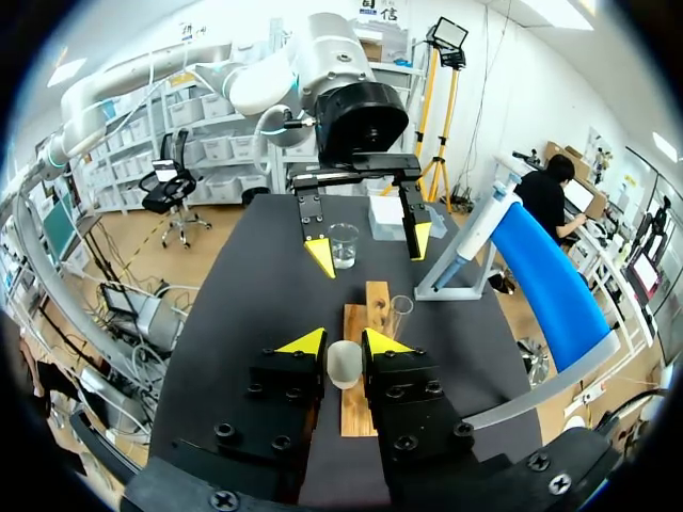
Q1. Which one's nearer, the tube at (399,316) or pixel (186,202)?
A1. the tube at (399,316)

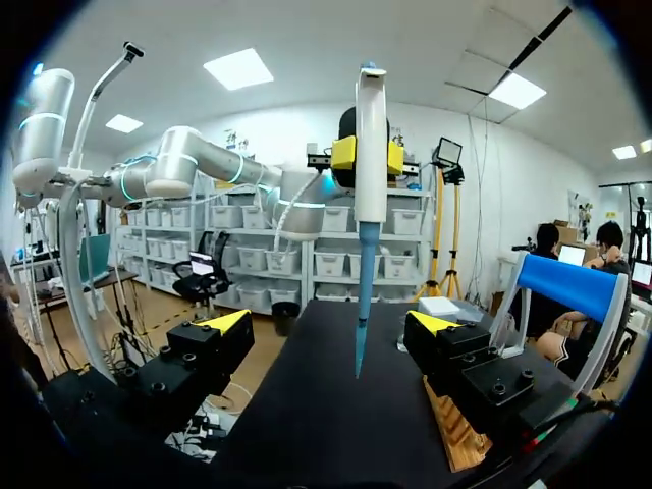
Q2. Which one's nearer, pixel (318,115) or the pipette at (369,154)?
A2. the pipette at (369,154)

